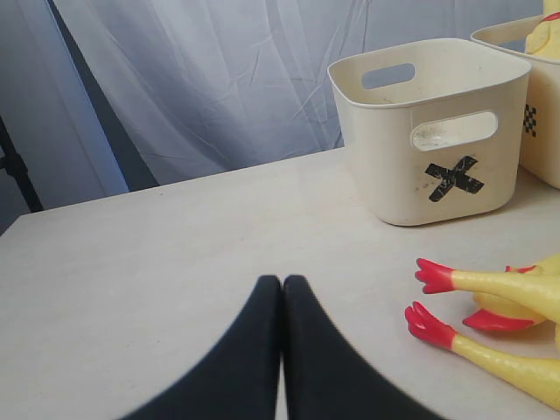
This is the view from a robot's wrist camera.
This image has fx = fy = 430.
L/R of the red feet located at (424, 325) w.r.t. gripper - Right
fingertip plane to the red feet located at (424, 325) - 166 mm
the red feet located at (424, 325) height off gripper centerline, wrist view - Down by 136 mm
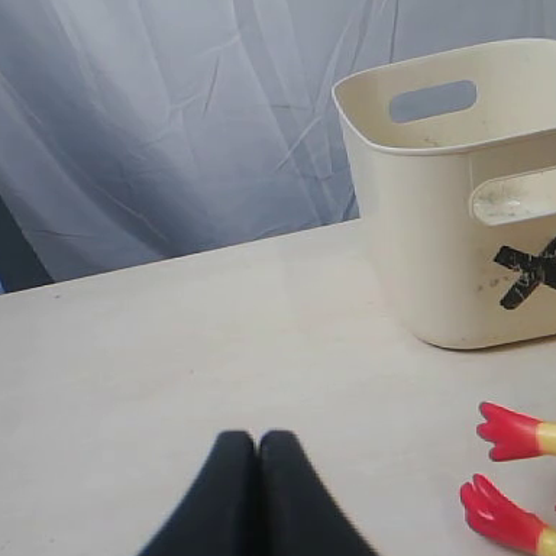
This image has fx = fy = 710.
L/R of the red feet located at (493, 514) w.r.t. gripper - Right
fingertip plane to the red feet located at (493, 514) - 166 mm
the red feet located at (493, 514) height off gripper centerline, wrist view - Down by 136 mm
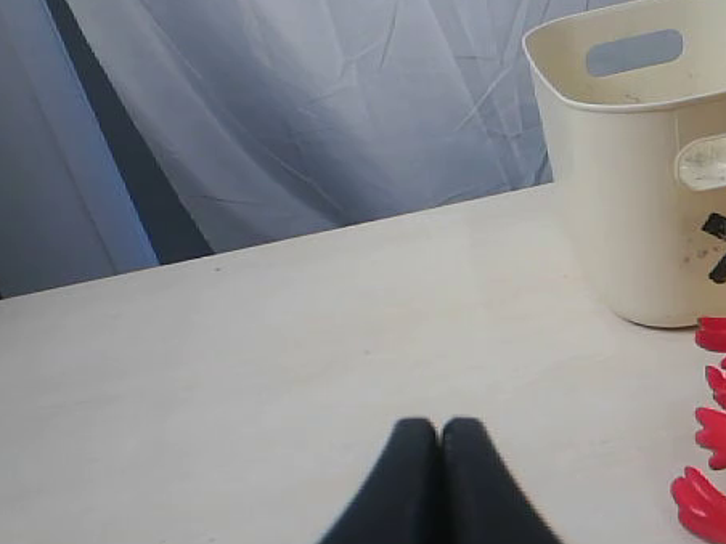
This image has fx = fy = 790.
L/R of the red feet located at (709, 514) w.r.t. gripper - Right
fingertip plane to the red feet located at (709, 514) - 165 mm
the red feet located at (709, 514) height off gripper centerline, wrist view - Down by 136 mm
